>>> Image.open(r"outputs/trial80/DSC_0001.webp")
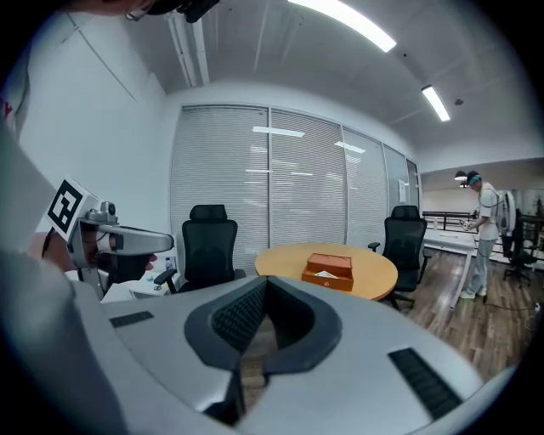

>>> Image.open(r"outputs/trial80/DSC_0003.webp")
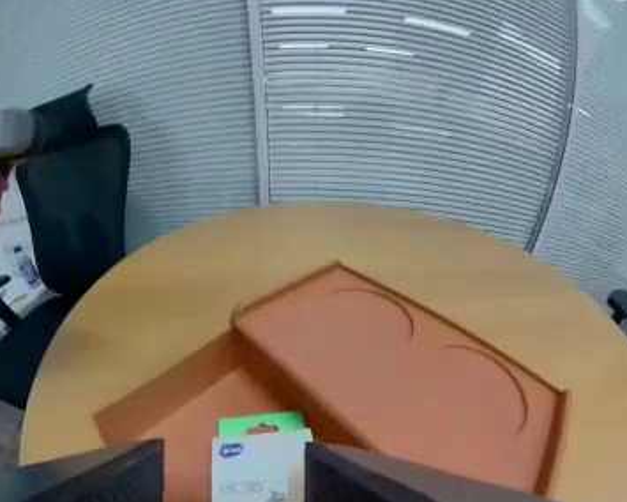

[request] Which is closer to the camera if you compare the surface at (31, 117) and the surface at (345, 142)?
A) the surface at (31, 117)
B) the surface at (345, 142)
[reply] A)
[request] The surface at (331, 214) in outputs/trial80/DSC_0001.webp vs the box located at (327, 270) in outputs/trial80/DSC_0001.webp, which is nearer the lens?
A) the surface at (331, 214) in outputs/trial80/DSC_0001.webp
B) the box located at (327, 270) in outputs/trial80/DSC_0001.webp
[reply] B)
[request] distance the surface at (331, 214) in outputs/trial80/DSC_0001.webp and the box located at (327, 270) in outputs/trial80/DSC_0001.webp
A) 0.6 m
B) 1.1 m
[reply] B)
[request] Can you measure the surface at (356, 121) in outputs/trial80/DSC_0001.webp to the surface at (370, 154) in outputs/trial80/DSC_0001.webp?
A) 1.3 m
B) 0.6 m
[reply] B)
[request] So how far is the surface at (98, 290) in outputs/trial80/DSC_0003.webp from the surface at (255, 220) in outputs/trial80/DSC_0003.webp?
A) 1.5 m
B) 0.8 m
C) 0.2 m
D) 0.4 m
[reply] D)
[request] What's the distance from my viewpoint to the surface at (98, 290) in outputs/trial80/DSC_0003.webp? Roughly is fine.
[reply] 0.3 m
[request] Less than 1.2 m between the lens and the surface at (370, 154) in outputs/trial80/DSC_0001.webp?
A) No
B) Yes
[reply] A)
